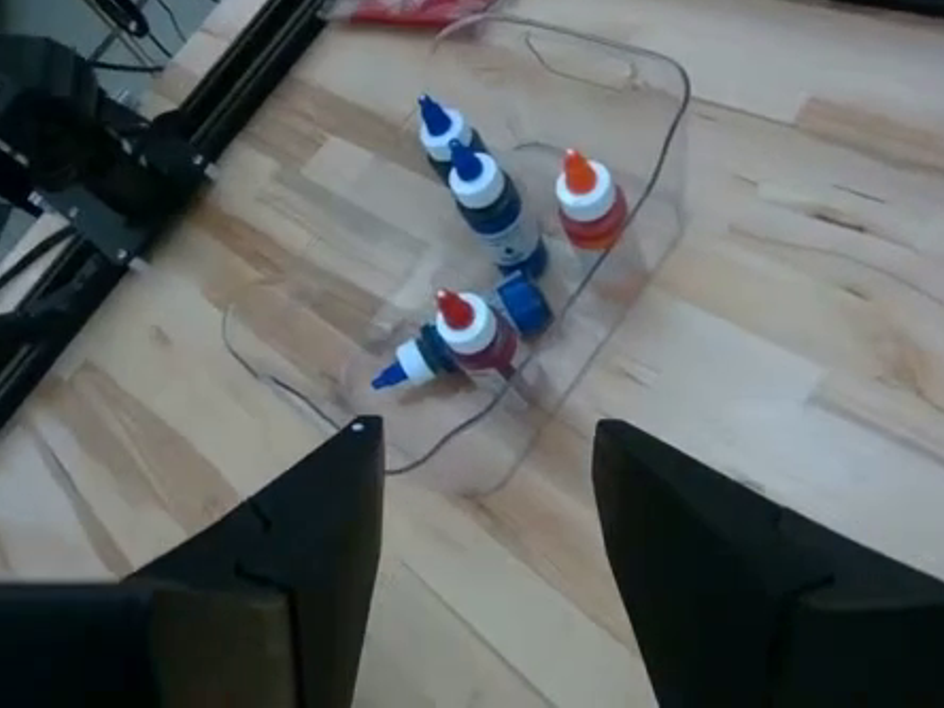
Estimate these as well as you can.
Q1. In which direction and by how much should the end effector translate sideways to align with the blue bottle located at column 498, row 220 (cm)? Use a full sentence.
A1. The arm's lateral step to align the jaws with the blue bottle located at column 498, row 220 is 2.9 centimetres right.

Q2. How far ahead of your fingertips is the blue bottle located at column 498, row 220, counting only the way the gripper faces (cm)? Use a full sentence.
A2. Along the tool axis, the blue bottle located at column 498, row 220 sits beyond the tool tip by 29.4 centimetres.

